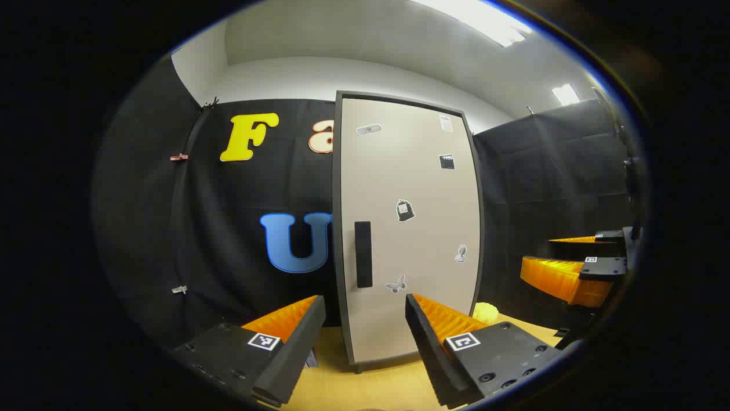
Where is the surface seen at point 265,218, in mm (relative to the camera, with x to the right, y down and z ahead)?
(-423, 61, 709)

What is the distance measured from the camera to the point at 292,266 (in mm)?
714

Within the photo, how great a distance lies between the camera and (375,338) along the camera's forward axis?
335 millimetres

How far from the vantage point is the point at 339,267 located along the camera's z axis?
0.34 meters

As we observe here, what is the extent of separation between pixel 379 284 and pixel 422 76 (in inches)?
87.78

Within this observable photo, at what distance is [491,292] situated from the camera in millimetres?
1084

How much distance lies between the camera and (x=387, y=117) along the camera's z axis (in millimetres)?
406

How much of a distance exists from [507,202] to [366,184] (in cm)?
129.3

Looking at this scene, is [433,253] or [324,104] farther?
[324,104]

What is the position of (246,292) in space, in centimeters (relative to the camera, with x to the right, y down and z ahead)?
(-54.0, 44.7, 62.9)

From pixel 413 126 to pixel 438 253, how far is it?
1.159 ft

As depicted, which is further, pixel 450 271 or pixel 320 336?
pixel 320 336

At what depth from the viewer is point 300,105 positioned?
0.90 metres

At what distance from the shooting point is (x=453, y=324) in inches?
3.25

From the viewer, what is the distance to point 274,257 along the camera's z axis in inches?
27.38

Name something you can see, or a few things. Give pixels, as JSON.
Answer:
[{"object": "desk", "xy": [366, 392]}]

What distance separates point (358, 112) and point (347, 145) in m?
0.11

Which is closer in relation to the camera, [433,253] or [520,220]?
[433,253]
